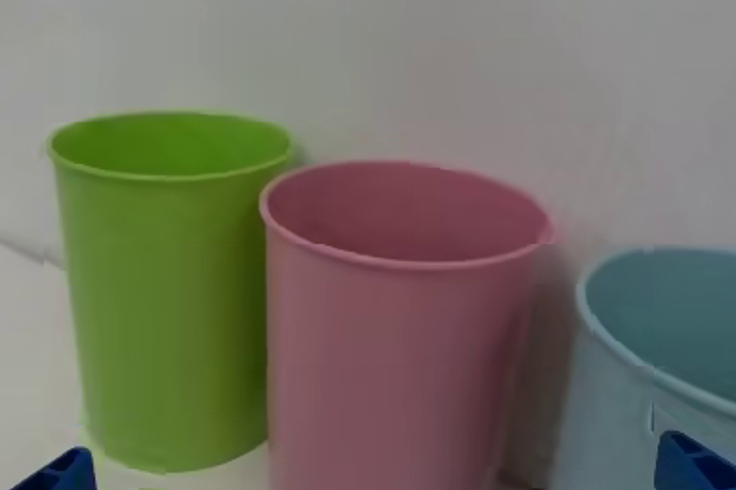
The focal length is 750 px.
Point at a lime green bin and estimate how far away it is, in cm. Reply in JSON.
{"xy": [172, 283], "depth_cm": 46.9}
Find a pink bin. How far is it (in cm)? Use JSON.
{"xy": [401, 378], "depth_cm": 38.0}
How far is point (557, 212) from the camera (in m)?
0.462
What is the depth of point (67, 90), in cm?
69.7
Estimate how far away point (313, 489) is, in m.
0.429
